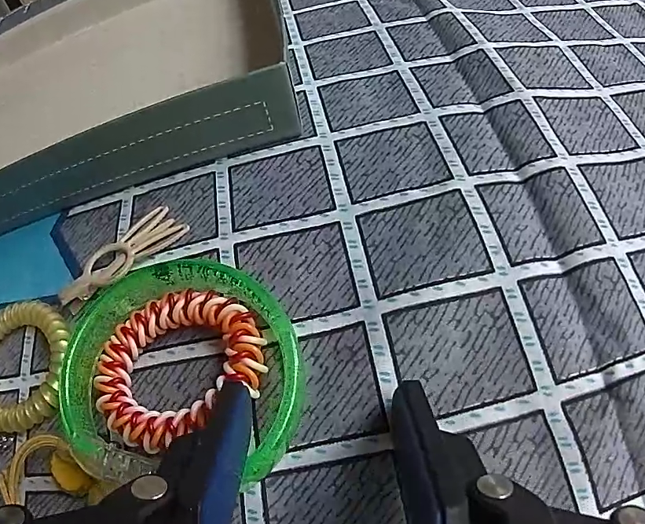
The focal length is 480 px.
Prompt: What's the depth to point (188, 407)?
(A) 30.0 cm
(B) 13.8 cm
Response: B

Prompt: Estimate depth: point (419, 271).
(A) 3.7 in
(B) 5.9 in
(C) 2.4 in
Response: B

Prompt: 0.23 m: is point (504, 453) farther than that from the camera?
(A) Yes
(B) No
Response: B

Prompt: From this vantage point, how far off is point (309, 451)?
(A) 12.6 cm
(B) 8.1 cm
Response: A

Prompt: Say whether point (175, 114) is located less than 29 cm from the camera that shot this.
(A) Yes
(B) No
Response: A

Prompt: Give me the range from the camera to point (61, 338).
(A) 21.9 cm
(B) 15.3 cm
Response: B

